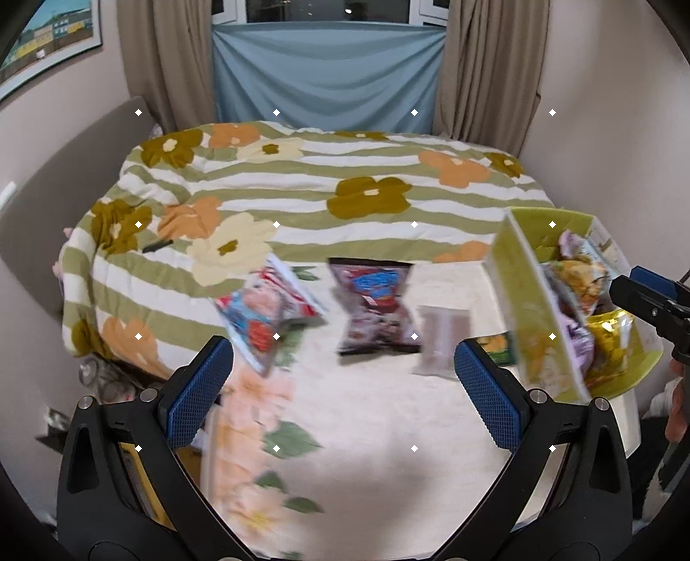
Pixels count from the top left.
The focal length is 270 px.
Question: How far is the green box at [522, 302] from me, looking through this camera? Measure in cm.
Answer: Approximately 31.1 centimeters.

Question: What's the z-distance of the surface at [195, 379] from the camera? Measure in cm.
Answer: Its depth is about 7.5 centimeters.

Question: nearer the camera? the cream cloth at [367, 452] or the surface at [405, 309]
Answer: The cream cloth at [367, 452] sits closer.

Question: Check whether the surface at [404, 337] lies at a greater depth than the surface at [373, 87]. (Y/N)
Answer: N

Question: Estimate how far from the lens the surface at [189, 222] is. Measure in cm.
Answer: Maybe 79.9 centimeters.

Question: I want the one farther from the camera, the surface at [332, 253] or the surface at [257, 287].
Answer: The farther one is the surface at [332, 253].

